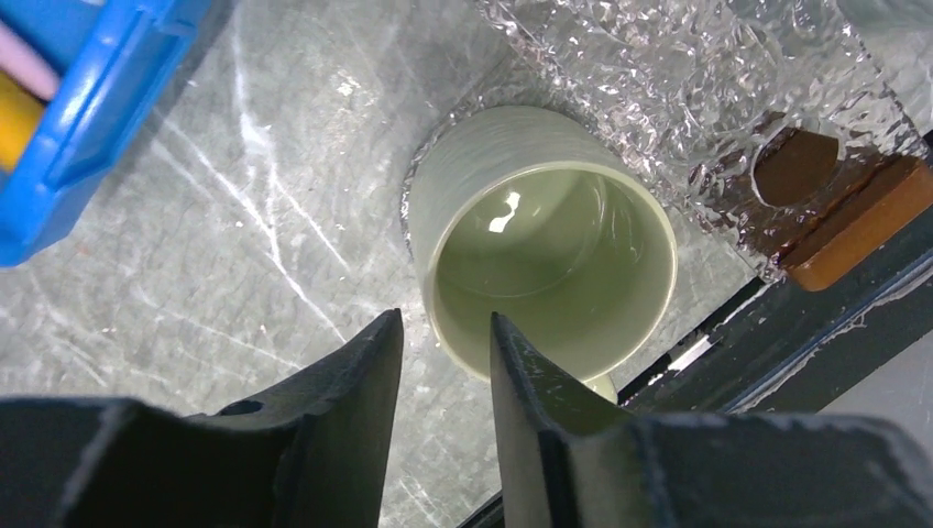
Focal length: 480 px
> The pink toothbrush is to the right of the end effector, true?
No.
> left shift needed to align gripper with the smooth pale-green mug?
No.
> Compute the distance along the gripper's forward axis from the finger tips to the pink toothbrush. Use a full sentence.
To be level with the pink toothbrush, the gripper must still advance 9.9 centimetres.
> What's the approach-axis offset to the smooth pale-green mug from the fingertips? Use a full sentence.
To be level with the smooth pale-green mug, the gripper must still advance 7.8 centimetres.
